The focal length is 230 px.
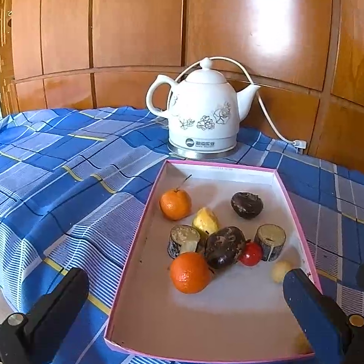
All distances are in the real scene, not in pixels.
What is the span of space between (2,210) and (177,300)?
323 mm

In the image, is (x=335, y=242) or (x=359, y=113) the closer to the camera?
(x=335, y=242)

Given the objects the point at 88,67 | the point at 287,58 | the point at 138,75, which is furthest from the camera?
the point at 88,67

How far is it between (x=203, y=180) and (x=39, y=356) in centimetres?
35.2

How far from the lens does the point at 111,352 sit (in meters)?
0.164

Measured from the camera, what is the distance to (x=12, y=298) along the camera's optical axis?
0.218m

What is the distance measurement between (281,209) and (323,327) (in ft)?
0.900

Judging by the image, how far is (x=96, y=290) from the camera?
207 millimetres

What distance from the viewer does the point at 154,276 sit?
0.226 meters

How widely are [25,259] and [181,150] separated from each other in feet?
1.144

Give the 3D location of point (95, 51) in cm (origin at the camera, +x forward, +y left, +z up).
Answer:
(70.7, 30.9, 47.5)

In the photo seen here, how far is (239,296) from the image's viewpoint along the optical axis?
20.5 centimetres

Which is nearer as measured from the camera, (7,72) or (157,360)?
(157,360)

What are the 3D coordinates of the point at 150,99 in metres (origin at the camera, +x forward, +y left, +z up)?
(0.483, 0.068, 0.181)

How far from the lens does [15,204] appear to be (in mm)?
302

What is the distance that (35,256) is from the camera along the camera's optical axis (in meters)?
0.227

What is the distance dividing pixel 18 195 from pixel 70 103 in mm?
681

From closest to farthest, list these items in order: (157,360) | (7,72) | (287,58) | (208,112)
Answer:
(157,360)
(208,112)
(287,58)
(7,72)

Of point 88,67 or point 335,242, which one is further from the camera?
point 88,67

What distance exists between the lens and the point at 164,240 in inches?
10.64

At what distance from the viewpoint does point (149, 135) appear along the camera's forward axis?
21.61 inches

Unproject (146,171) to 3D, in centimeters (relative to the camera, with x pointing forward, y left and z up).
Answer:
(40.7, 6.3, 2.0)

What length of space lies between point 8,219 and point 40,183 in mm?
96
